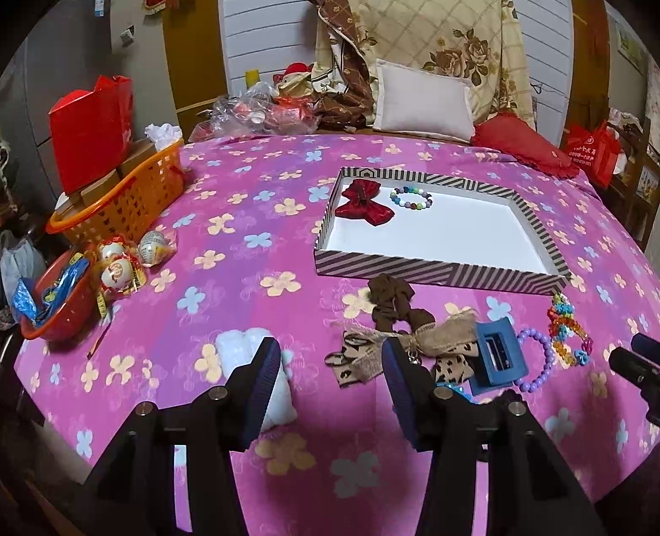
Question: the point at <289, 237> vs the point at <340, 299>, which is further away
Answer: The point at <289, 237>

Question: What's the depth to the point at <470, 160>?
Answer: 20.6 in

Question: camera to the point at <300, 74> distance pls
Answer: 33.3 in

